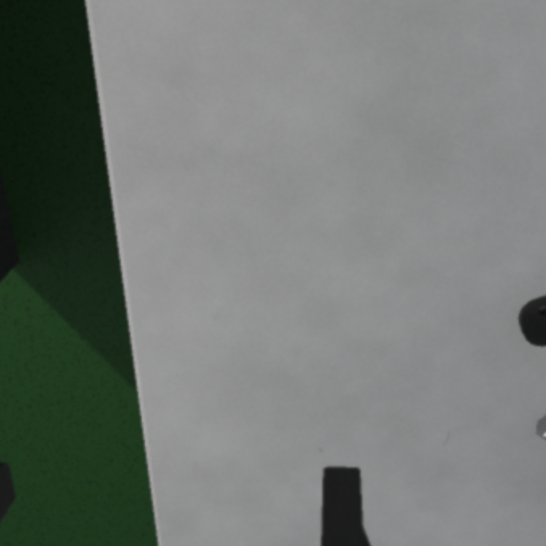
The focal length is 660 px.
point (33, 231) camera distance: 95.4 centimetres
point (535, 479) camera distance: 27.2 centimetres
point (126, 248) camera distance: 23.5 centimetres
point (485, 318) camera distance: 23.8 centimetres
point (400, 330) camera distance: 24.3 centimetres
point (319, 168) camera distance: 21.7 centimetres
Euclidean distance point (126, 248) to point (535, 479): 19.1 centimetres
